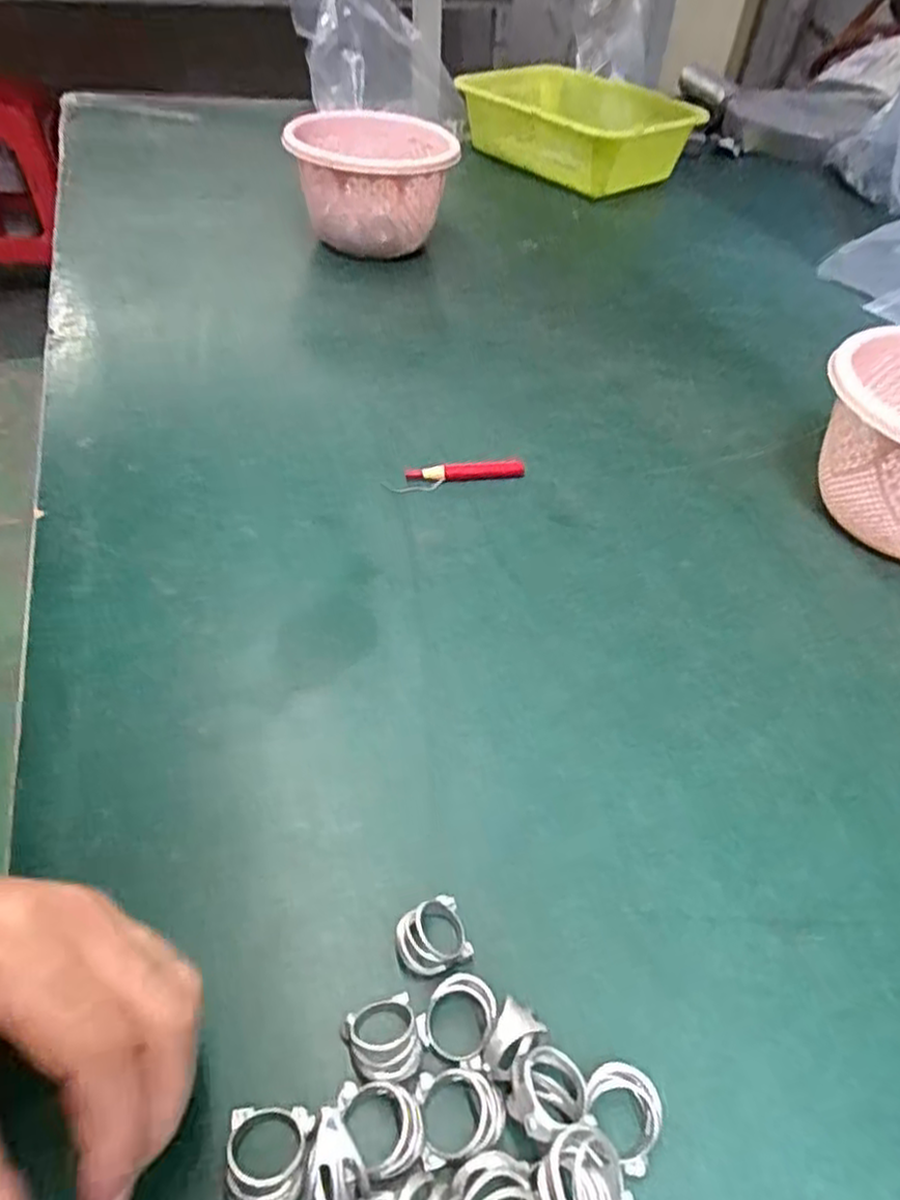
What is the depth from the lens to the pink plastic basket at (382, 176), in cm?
65.3
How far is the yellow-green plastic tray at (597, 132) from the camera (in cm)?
87.2
